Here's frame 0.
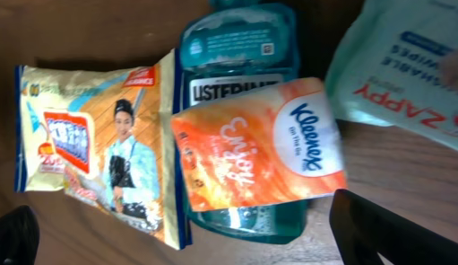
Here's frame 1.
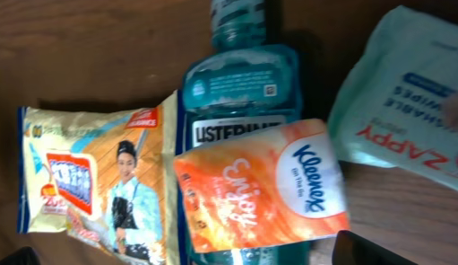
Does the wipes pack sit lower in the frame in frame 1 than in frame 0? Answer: yes
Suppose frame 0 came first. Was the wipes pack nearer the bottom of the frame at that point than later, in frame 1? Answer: no
